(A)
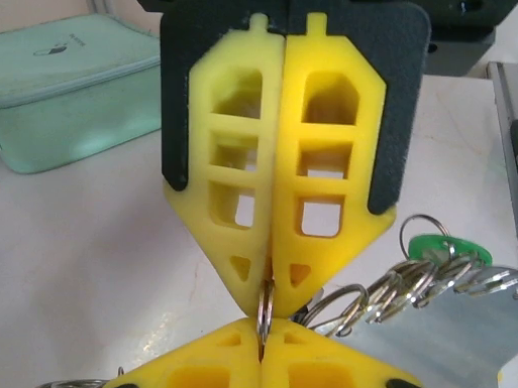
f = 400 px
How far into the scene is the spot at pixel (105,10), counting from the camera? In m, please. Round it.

0.79 m

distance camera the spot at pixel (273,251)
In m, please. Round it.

0.09 m

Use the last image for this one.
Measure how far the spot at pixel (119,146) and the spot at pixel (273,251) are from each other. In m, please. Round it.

0.41 m

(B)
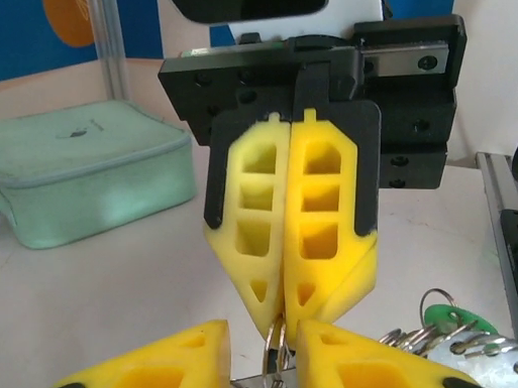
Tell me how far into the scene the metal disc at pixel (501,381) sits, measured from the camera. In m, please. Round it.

0.10 m

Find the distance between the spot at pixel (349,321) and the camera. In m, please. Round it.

0.33 m

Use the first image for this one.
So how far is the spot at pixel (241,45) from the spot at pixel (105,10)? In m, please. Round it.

0.85 m

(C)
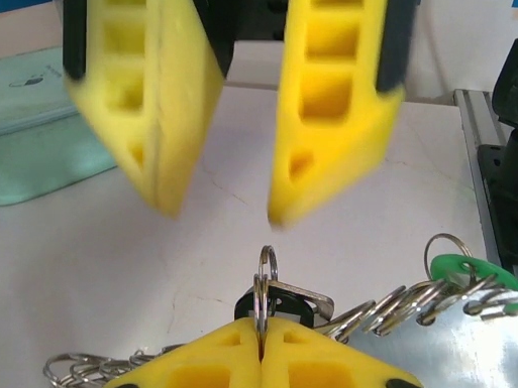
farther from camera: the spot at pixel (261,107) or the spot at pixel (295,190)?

The spot at pixel (261,107)

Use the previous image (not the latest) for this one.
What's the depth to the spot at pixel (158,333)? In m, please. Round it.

0.32 m

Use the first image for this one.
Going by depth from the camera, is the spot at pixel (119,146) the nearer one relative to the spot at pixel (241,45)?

Nope

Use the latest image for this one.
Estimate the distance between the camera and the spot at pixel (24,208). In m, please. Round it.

0.41 m

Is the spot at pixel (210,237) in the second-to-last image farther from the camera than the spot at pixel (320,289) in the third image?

Nope

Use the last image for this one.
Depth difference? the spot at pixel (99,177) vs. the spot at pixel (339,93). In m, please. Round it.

0.37 m

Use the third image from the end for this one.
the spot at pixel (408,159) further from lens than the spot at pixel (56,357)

Yep

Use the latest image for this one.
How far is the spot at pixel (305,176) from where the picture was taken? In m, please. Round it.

0.08 m

